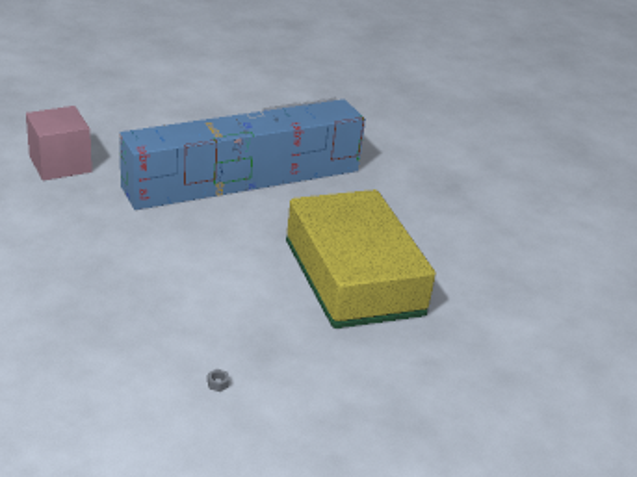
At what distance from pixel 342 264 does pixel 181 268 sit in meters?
0.124

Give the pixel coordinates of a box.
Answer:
[238,153]

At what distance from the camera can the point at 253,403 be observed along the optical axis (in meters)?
0.606

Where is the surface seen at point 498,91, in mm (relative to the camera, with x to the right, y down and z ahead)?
(180, -147, 1009)

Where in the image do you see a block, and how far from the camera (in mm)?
[58,141], 780 mm

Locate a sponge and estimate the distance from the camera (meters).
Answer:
(359, 258), 0.678 meters

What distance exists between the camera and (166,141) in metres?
0.760

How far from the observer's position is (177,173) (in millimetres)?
768

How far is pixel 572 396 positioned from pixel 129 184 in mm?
367

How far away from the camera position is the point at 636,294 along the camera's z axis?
0.743 meters

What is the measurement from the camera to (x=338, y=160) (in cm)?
83.5

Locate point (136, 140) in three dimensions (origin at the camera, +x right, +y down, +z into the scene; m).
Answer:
(-0.141, -0.076, 0.758)

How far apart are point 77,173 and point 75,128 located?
0.040 meters

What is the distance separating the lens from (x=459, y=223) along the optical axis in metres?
0.799

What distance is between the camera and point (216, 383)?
0.608 metres

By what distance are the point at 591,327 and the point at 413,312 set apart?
0.127 metres

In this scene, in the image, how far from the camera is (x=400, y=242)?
699mm
